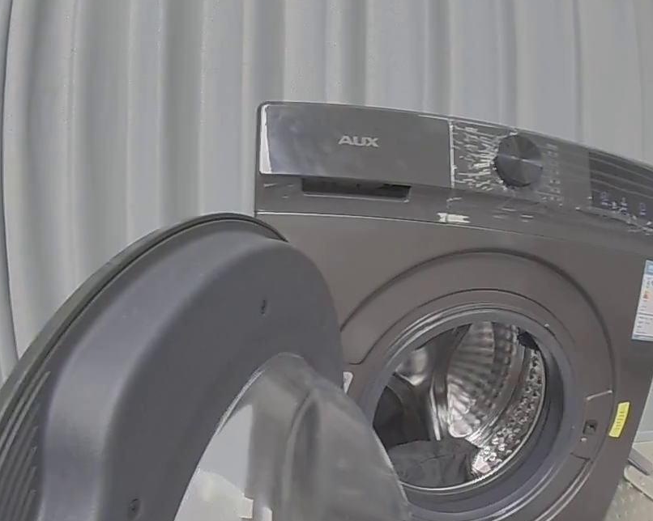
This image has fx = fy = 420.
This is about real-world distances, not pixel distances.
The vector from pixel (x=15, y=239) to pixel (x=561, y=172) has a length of 1.109 metres.
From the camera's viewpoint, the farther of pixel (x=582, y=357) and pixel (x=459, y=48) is pixel (x=459, y=48).
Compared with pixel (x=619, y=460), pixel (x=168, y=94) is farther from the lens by 0.402 metres.
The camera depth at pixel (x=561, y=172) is 0.514 metres.
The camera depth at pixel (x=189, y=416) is 0.161 metres.
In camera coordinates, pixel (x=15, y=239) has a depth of 0.890 metres.
